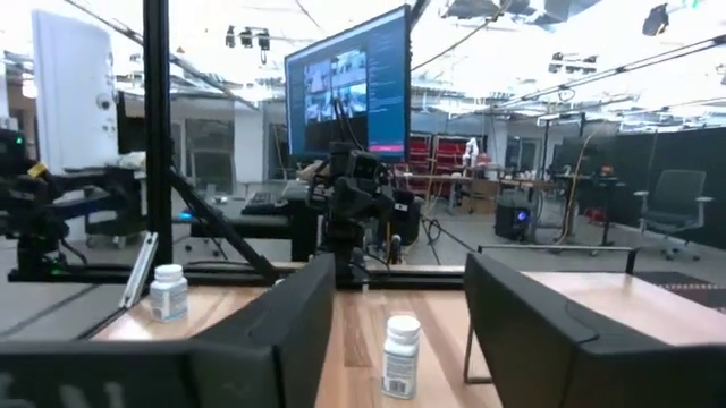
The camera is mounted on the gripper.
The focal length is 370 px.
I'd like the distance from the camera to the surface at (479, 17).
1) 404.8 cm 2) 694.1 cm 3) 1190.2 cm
1)
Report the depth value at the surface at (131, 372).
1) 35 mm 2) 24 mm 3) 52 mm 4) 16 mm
1)
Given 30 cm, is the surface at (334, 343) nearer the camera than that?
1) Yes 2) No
2)
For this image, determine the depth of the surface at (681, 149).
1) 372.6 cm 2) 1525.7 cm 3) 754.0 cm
1)
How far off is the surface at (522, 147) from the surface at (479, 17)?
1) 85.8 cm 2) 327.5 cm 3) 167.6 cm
3)
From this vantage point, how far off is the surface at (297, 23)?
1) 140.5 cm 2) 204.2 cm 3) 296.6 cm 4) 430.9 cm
4)
